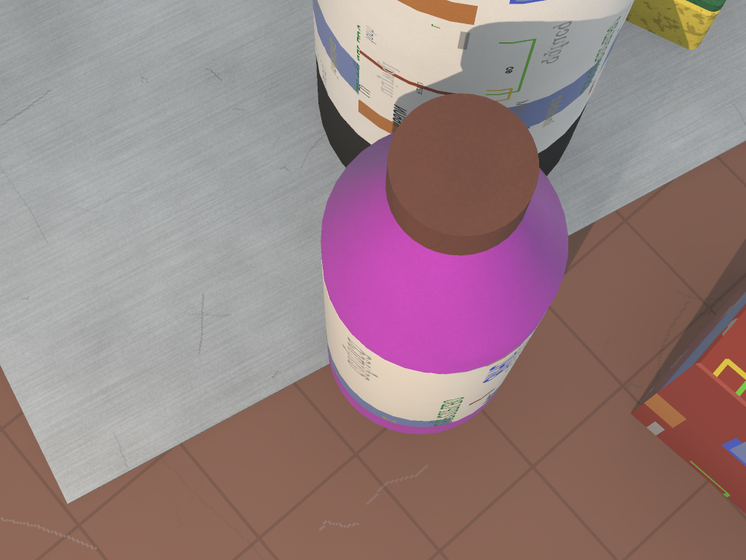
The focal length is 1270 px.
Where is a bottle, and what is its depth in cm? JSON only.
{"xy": [438, 263], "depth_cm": 26.6}
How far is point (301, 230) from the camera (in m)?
0.41
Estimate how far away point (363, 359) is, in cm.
32.0
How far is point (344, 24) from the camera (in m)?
0.32
